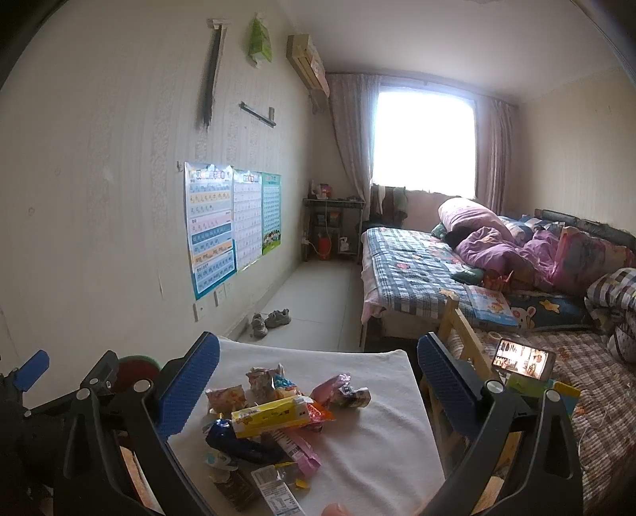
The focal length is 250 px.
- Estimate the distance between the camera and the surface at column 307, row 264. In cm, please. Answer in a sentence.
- The surface at column 307, row 264 has a depth from the camera of 272.7 cm.
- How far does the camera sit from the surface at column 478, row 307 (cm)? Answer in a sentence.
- The surface at column 478, row 307 appears at a camera distance of 79.7 cm.
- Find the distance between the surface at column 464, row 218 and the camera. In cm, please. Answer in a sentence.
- From the lens, the surface at column 464, row 218 is about 169.9 cm away.
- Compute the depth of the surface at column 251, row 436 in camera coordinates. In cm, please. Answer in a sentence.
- The camera is separated from the surface at column 251, row 436 by 31.9 cm.
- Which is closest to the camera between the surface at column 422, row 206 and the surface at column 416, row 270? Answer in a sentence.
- Between the surface at column 422, row 206 and the surface at column 416, row 270, the one closer to the camera is the surface at column 416, row 270.
